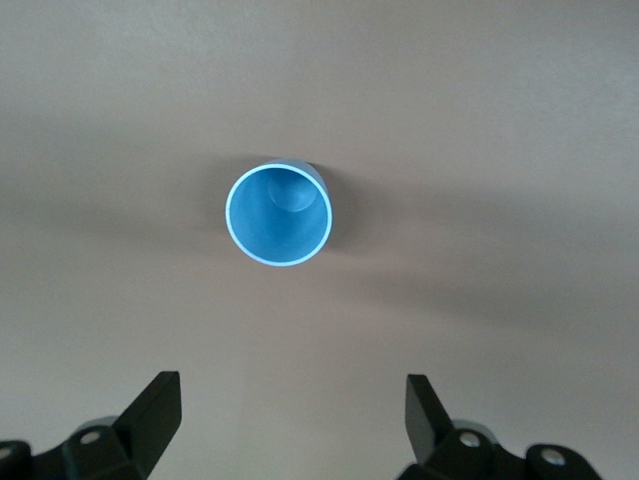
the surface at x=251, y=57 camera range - 13.4 inches
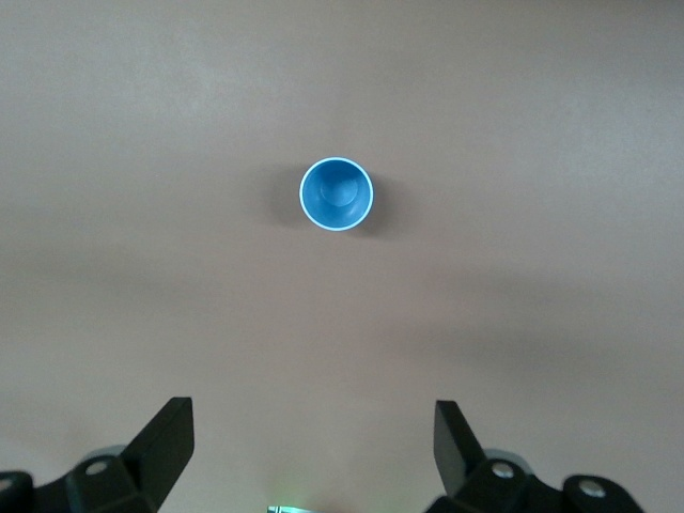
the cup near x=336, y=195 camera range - 21.5 inches
